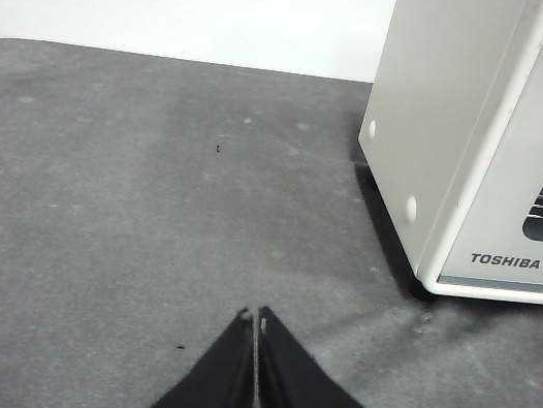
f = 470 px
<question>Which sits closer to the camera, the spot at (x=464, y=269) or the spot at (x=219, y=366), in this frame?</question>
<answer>The spot at (x=219, y=366)</answer>
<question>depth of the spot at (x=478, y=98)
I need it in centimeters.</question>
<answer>Around 23.9 cm</answer>
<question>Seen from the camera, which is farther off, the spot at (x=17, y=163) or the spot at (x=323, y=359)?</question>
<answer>The spot at (x=17, y=163)</answer>
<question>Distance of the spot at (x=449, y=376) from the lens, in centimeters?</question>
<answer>Around 26.7 cm</answer>
